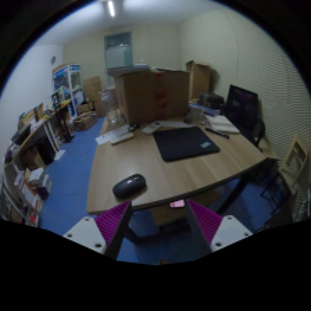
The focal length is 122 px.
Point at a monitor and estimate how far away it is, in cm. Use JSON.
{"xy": [243, 110], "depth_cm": 119.4}
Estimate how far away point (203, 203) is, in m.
0.60
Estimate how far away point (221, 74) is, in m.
1.64
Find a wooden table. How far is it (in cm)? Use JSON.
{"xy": [209, 169], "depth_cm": 39.2}
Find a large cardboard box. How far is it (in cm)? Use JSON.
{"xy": [150, 94], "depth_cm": 61.1}
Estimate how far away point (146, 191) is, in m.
0.34
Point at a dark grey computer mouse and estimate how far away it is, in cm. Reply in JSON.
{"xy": [129, 184], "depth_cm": 32.7}
